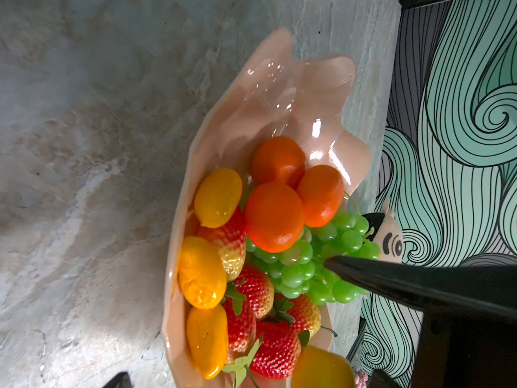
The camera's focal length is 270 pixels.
Based on the photo, is the tangerine at (273, 214) too wide to grip with fingers that open to 0.02 m?
Answer: Yes
To place the longer yellow fruit at (205, 323) at the fruit bowl at (284, 96), which direction across the image would it travel, left or right?
Answer: Right
Work out the camera-relative left/right, up/down and forward/back move that takes the fruit bowl at (284, 96) to the spot where the tangerine at (273, 214) is.
Answer: 0.008 m to the left, then 0.074 m down, then 0.009 m back
Against the longer yellow fruit at (205, 323), is the tangerine at (273, 214) down or up in the picture?
Answer: Up
Would you say the longer yellow fruit at (205, 323) is wider than 0.01 m?
Answer: Yes
